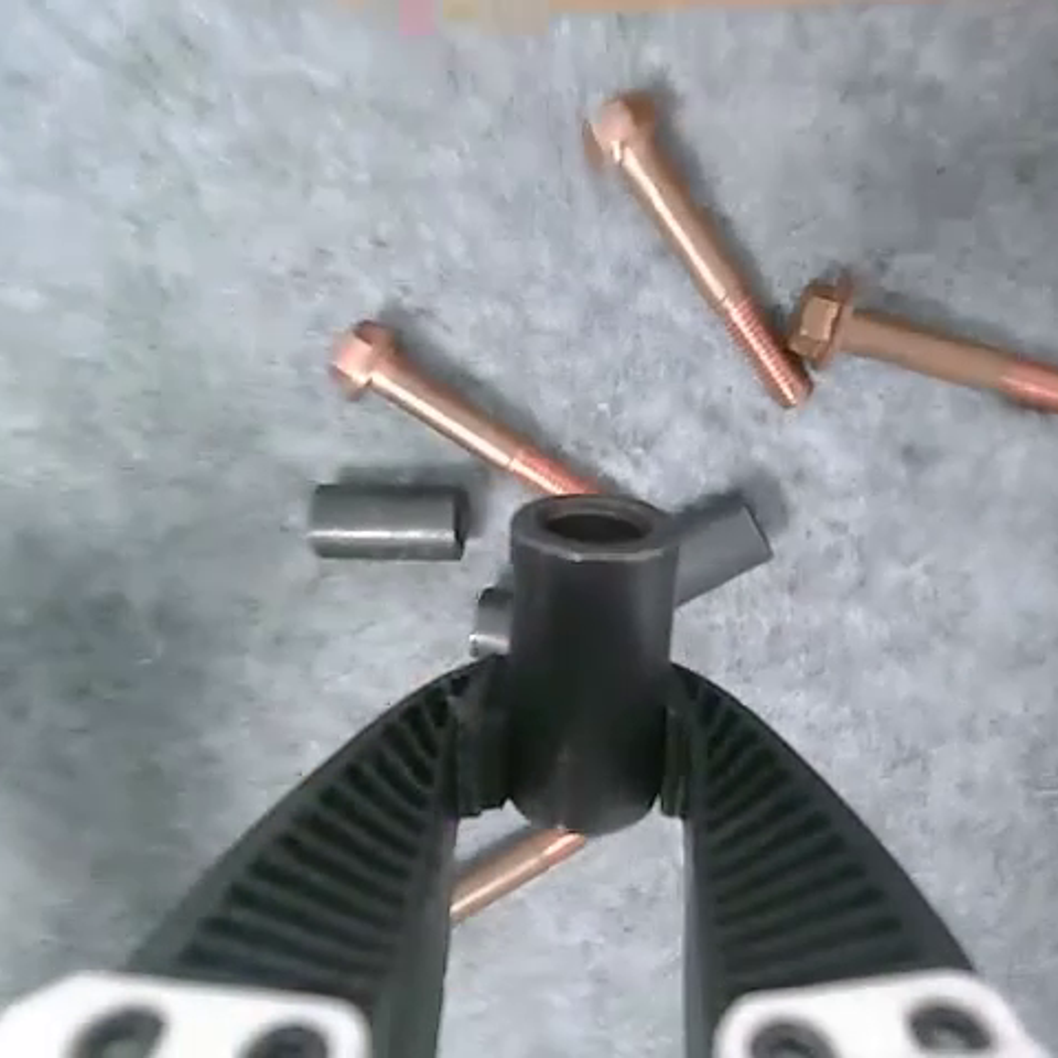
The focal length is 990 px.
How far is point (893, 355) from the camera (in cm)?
22.0
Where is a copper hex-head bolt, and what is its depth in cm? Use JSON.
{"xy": [622, 126], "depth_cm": 20.5}
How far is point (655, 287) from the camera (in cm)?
22.8
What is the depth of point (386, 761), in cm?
10.8
